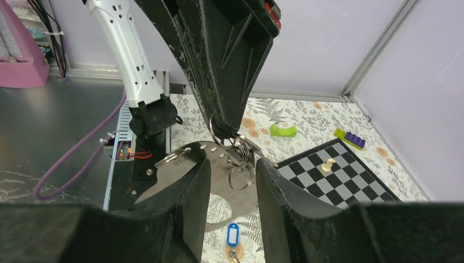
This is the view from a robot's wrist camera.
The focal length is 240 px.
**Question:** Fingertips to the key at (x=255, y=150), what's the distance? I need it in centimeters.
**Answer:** The key at (x=255, y=150) is 1.7 cm away.

